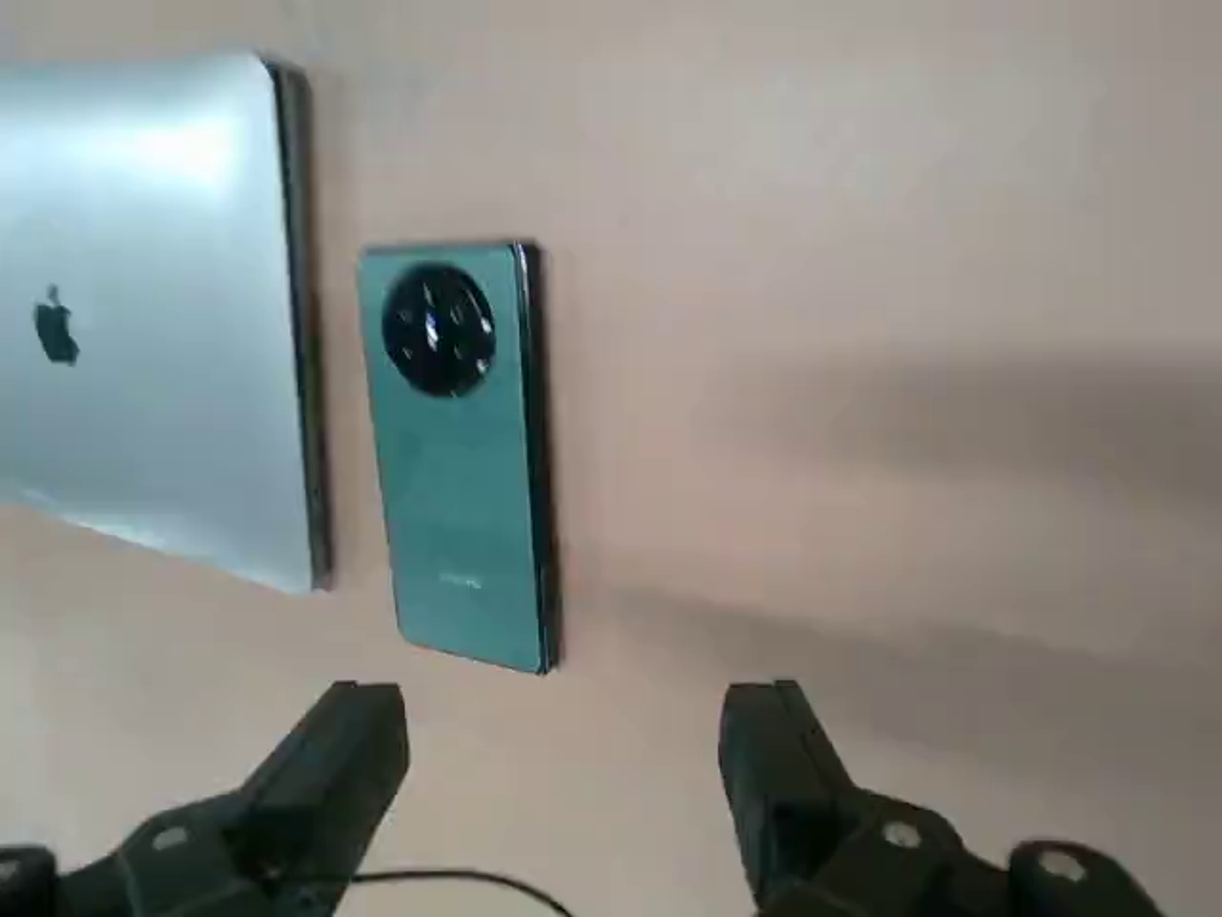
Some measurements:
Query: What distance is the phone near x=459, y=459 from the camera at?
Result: I'd say 259 mm.
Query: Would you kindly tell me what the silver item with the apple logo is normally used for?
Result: It is normally used for computing tasks such as writing, browsing and working.
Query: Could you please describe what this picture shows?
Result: A green phone with a round black camera module lies beside a closed silver laptop on a pale surface, with two dark gripper fingers at the bottom.
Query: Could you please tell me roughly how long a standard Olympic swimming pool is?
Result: 50 metres
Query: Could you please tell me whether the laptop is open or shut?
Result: It is shut.
